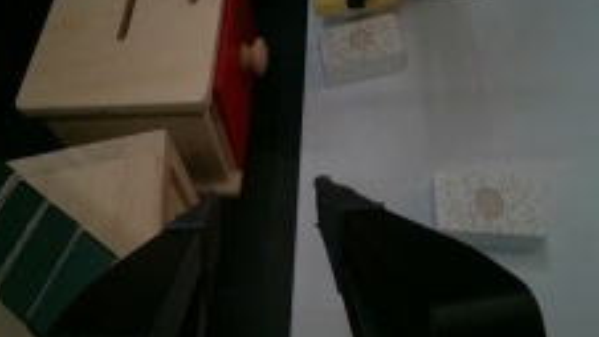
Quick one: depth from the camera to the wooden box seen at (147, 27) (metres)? 0.300 m
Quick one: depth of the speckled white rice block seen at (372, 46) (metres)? 0.356 m
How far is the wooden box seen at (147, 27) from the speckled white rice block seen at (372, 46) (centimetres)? 18.6 cm
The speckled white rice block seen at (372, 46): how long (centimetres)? 6.6 cm
